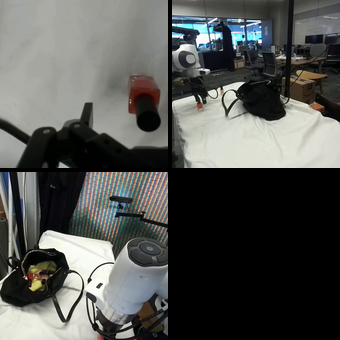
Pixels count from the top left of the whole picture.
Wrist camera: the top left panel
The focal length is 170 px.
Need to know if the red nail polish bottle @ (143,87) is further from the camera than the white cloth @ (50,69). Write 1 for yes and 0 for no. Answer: 0
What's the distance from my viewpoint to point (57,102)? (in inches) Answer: About 8.8 in.
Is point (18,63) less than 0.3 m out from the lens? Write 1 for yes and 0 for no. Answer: 1
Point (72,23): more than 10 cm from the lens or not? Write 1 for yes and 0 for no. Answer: 1
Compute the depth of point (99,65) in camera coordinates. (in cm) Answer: About 19.6 cm from the camera.
